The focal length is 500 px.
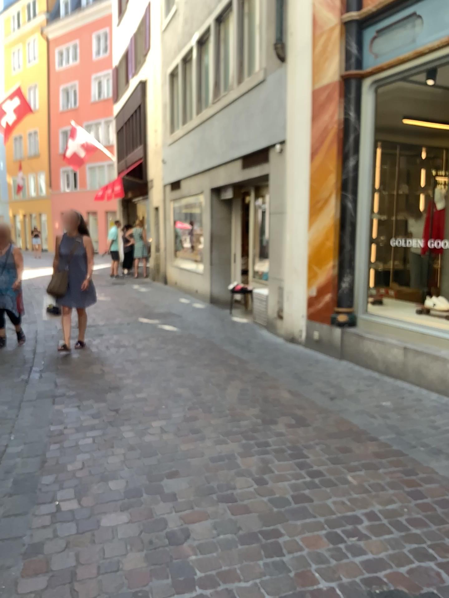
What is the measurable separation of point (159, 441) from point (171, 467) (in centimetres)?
38

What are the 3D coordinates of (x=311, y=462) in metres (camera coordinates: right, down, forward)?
(0.51, 0.99, 3.02)

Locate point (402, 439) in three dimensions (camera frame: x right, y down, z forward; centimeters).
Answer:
(120, 97, 341)

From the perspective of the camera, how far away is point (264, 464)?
2975mm

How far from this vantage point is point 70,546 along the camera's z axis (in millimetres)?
2225

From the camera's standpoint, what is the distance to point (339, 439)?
11.1 ft

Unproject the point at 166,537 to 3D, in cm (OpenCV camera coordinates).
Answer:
(-27, 109, 227)

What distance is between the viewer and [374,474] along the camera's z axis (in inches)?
114

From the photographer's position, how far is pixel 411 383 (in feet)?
15.3

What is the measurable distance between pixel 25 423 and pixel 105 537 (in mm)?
1695

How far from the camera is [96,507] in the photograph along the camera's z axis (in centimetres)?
253

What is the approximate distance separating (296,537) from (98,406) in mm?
2171

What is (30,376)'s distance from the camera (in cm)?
486

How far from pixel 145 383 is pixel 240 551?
2576 millimetres

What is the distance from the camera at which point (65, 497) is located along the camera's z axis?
2.63m

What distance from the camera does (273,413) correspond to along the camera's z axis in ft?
12.7

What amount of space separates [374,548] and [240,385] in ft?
8.01
